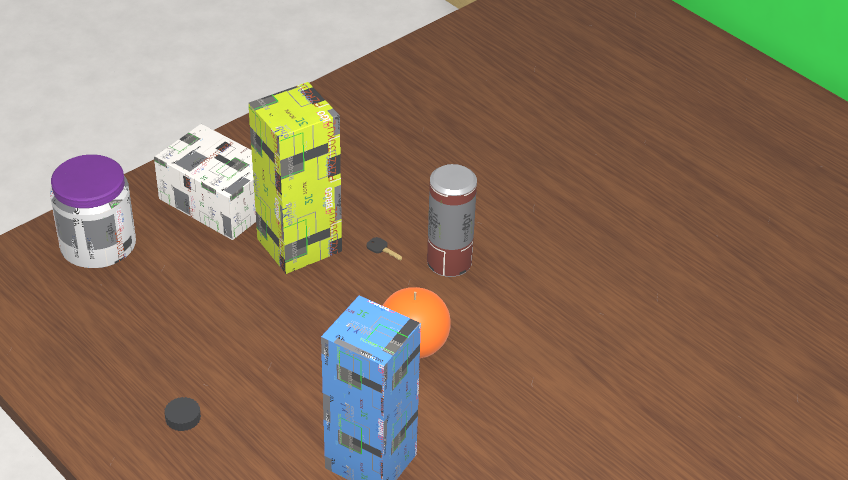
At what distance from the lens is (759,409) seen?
166.8 cm

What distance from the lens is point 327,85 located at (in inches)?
81.71

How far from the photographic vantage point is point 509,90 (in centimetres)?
207.7

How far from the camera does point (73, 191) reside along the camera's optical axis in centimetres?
173.9

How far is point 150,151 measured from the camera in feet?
11.124

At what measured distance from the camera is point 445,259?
1785 millimetres

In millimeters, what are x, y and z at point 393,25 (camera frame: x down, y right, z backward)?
(-523, -74, -3767)

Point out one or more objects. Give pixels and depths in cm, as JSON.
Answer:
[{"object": "jar", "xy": [92, 211], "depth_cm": 174.2}]

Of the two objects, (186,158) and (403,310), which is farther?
(186,158)

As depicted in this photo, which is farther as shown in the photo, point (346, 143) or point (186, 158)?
point (346, 143)

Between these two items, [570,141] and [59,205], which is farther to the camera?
[570,141]

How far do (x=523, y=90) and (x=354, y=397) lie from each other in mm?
714

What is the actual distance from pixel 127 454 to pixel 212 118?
6.405 feet

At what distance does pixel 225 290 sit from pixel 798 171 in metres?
0.744

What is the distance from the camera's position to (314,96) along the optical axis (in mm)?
1719

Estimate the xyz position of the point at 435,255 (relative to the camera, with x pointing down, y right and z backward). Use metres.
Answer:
(0.018, 0.013, -1.788)

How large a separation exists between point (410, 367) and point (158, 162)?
515 millimetres

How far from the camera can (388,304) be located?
168.2 cm
